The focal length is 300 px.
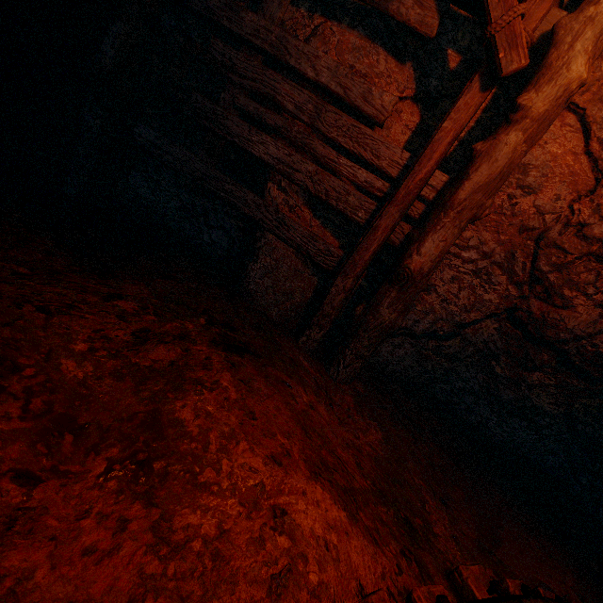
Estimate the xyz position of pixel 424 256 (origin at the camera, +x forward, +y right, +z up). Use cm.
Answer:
(249, 102, 37)

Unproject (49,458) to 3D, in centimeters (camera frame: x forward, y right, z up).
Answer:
(116, -97, -61)

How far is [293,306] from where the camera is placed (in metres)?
3.20

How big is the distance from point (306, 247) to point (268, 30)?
1.93 meters

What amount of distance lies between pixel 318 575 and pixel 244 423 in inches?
28.7

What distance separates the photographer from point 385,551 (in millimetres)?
1601

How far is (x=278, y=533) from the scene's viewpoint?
1.23 m

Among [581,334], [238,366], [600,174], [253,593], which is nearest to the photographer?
[253,593]

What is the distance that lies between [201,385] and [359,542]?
1.12 m

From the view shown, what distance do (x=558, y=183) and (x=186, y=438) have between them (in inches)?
145

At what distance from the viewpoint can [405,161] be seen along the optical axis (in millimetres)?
2656

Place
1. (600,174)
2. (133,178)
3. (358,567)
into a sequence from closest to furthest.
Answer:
(358,567), (600,174), (133,178)

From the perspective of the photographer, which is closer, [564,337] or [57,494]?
[57,494]

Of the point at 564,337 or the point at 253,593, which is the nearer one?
the point at 253,593

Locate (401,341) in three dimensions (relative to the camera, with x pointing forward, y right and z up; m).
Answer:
(3.62, 1.21, -0.48)

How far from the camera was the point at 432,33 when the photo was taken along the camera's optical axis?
2408mm

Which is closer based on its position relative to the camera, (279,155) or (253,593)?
(253,593)

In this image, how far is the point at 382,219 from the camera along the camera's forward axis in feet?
8.53

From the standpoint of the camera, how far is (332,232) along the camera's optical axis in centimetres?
322

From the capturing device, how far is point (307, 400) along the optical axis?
2277 millimetres

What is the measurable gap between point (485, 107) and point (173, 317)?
10.8 feet

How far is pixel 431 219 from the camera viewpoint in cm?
250

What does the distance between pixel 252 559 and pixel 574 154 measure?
3.81 metres
